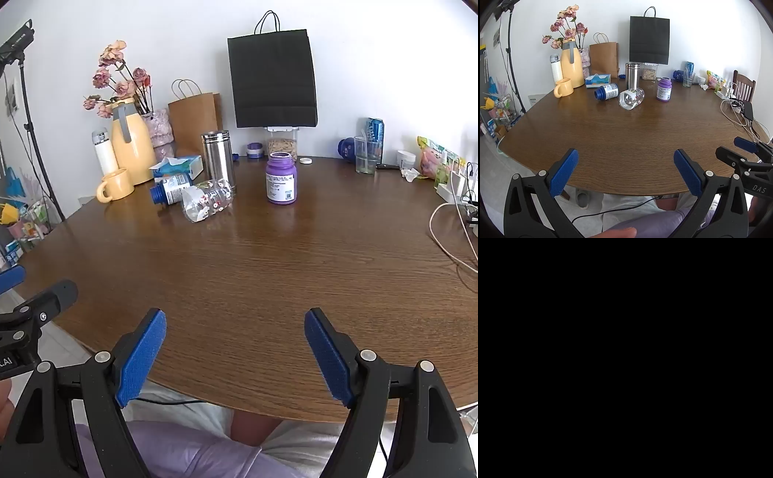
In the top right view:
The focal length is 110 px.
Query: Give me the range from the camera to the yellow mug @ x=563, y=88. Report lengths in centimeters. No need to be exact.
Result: 52
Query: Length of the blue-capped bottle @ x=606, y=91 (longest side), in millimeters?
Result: 106
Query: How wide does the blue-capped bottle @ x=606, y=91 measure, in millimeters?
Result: 61
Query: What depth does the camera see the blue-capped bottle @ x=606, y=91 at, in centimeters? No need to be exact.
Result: 46
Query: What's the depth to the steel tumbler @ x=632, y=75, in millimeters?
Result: 466
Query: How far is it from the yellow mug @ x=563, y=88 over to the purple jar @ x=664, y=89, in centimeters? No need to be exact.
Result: 50
